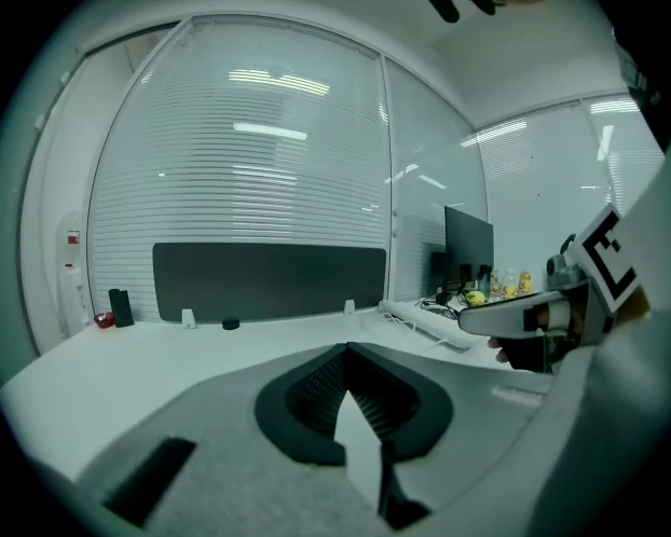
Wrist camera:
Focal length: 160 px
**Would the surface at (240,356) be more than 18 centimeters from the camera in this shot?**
yes

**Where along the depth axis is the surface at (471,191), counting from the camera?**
It's about 97.4 centimeters away.

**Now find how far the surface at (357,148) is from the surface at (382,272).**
I'd say 51.5 centimeters.

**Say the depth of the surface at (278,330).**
The depth is 44.1 centimeters.

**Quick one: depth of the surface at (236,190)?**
It's roughly 42.0 centimeters from the lens.

